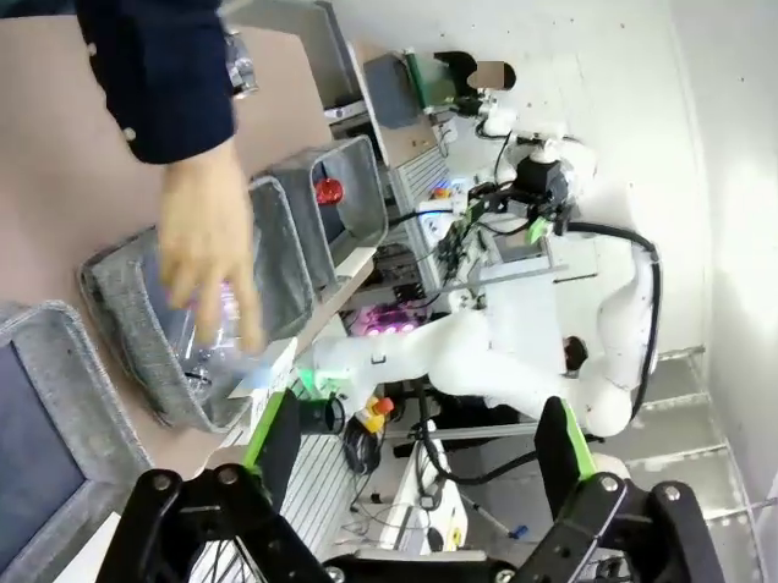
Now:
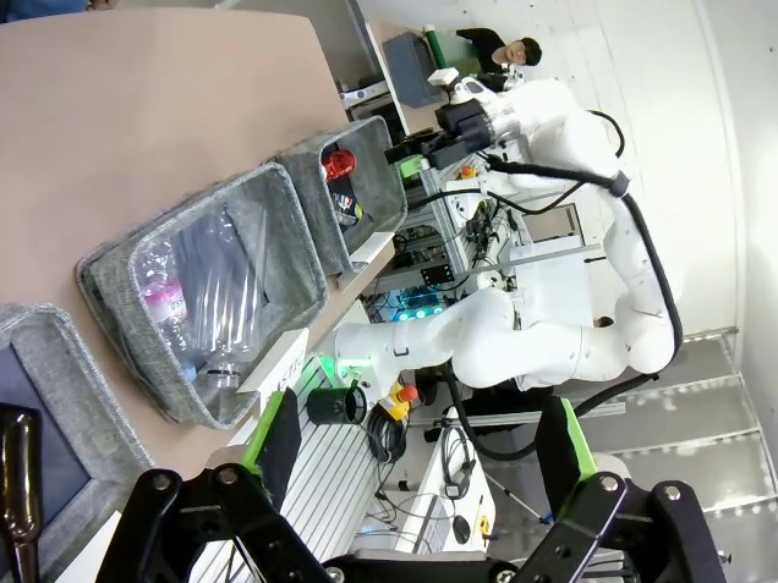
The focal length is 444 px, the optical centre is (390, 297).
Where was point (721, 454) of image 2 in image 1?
[688, 469]
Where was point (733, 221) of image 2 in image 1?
[700, 244]
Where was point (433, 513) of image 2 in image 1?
[409, 524]
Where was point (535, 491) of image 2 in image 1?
[503, 506]
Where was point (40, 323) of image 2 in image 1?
[45, 321]
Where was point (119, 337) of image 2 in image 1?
[119, 339]
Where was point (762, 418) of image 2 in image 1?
[730, 435]
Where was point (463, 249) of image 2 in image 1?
[434, 268]
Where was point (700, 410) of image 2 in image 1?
[667, 427]
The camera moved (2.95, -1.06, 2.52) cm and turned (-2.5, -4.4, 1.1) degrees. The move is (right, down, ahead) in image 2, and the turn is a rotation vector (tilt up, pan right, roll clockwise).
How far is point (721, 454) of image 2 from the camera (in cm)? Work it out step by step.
Same point in image 1: (688, 469)
Lens distortion: too large to triangulate
Depth by eye: about 220.7 cm
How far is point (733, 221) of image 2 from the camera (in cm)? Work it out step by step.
Same point in image 1: (700, 244)
Lens distortion: too large to triangulate
Depth by eye: about 256.1 cm
